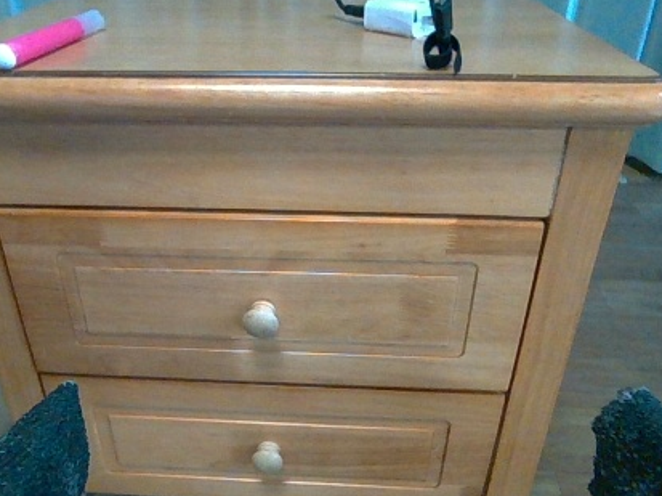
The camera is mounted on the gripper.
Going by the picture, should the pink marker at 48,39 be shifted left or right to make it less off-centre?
Right
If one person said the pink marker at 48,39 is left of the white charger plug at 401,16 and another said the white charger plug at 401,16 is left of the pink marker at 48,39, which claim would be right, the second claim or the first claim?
The first claim
